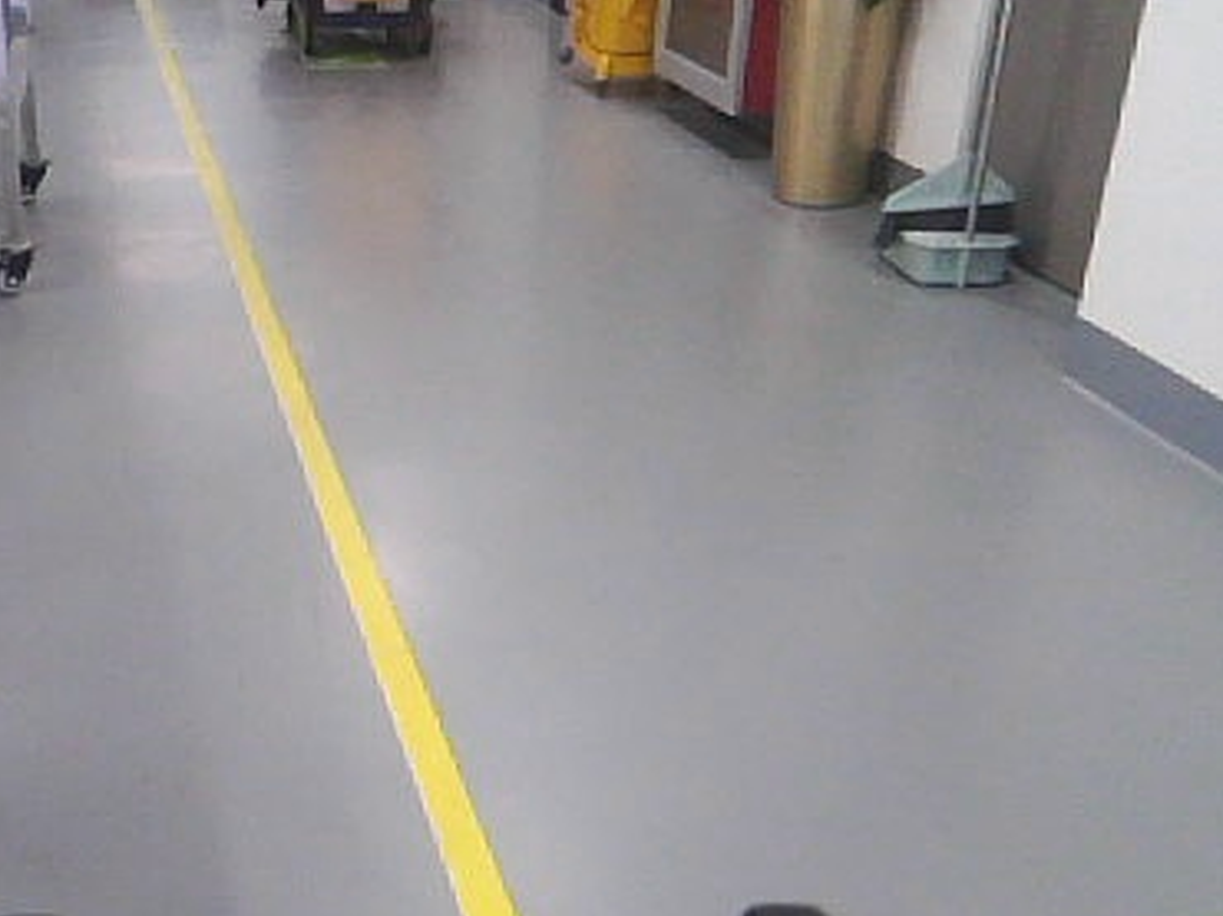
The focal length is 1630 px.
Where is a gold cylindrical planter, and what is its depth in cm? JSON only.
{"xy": [834, 41], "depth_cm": 399.6}
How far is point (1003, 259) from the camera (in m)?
3.604
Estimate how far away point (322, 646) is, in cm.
215.9
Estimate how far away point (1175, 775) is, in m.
1.939
